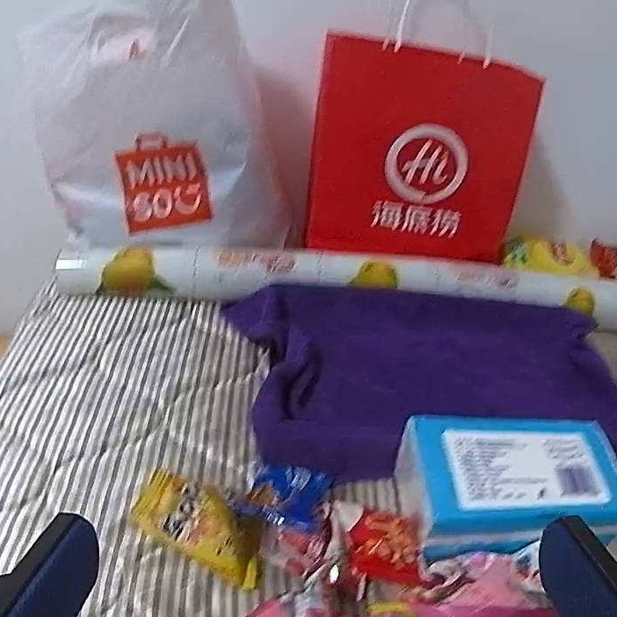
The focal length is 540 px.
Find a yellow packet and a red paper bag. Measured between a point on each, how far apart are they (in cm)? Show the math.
Yellow packet: at (201, 528), depth ≈ 30.6 cm
Red paper bag: at (417, 152), depth ≈ 51.9 cm
Offset in the image plane ≈ 35.9 cm
Depth offset = 51.9 − 30.6 = 21.3 cm
Distance = √(offset in the image plane² + depth offset²) = √(35.9² + 21.3²) = 41.7 cm
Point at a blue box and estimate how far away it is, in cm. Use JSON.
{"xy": [511, 476], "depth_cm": 33.2}
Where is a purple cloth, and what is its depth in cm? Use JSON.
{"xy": [417, 362], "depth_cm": 50.9}
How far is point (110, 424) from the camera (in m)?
0.406
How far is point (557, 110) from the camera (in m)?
0.611
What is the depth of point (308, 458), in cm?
37.3
